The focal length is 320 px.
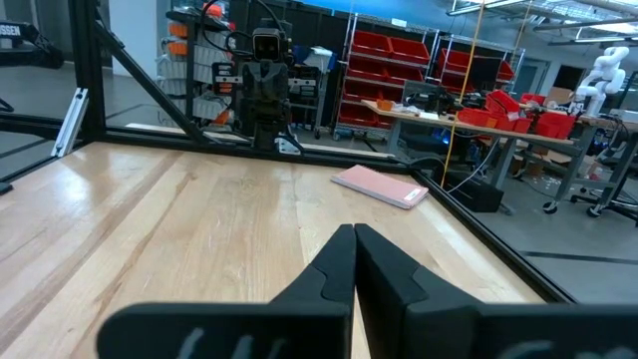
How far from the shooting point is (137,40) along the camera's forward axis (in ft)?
13.848

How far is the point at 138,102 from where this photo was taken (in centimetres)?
429.5

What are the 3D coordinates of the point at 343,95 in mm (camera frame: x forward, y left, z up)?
(4441, -312, 1191)

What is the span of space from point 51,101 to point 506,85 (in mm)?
5187

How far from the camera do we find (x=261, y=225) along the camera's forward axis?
0.455m

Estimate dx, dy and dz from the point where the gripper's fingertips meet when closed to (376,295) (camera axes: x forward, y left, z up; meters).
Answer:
(-0.033, -0.003, -0.008)

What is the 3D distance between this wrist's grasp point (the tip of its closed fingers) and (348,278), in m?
0.042

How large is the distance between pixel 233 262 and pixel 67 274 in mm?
158

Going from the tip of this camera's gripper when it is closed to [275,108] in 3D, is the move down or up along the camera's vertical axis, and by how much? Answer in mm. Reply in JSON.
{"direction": "up", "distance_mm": 176}

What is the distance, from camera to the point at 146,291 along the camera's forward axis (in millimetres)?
305

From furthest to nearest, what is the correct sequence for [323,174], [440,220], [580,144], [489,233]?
[580,144] → [323,174] → [440,220] → [489,233]

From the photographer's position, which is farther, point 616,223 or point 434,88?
point 616,223

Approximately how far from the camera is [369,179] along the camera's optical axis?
0.682 m

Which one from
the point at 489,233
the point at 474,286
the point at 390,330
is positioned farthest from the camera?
the point at 489,233

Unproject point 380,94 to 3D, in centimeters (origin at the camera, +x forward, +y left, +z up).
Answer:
(435.2, -80.3, 118.2)

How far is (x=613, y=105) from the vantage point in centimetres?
322.1

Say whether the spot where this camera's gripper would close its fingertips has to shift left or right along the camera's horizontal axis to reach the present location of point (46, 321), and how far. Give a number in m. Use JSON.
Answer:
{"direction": "left", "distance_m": 0.233}

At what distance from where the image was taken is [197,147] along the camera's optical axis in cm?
70.6

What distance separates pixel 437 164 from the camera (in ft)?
2.583

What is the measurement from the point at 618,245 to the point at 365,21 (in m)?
3.649

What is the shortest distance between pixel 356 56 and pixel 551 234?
3.009 m

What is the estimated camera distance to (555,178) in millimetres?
3931

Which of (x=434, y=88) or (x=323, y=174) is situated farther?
(x=434, y=88)

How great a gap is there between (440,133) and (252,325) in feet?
11.712

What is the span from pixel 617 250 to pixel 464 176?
4.282ft

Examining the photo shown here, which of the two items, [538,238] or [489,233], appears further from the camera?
[538,238]

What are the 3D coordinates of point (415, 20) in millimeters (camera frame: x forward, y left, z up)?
(4595, -1353, 2312)
